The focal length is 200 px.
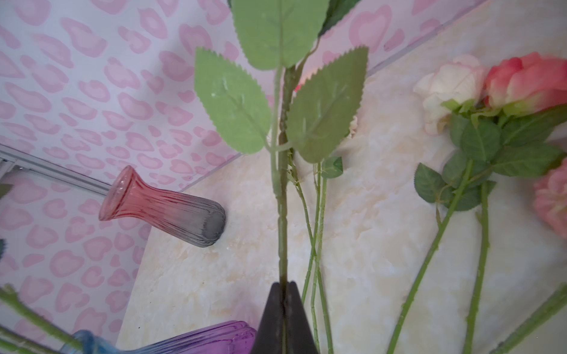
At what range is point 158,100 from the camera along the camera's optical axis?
1.539 ft

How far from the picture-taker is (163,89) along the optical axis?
447 millimetres

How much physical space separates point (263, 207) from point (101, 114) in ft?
1.50

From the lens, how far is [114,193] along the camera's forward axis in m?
0.37

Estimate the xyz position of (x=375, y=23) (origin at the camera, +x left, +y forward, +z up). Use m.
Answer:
(-0.165, 0.364, 0.257)

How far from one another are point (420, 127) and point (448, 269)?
0.18m

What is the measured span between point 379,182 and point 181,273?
1.636ft

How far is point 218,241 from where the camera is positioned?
0.47 meters

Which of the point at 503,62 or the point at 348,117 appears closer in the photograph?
the point at 348,117

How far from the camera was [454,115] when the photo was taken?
255 mm

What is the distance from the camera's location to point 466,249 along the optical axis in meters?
0.22

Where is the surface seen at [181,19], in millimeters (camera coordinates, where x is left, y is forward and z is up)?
(178, 351, 256)

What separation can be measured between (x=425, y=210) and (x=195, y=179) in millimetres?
668

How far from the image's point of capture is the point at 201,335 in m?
0.27

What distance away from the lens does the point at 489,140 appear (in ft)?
0.74

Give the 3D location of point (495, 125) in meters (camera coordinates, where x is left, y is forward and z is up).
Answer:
(-0.238, 0.228, 0.054)

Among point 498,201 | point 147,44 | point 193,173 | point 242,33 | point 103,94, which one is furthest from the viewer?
point 193,173

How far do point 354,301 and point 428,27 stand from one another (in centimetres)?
45.3

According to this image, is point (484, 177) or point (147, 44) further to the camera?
point (147, 44)

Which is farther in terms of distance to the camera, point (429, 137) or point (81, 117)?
point (81, 117)

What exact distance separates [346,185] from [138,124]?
1.742 feet

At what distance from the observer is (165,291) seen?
51.5 centimetres

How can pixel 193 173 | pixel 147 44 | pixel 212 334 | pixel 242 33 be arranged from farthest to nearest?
1. pixel 193 173
2. pixel 147 44
3. pixel 212 334
4. pixel 242 33
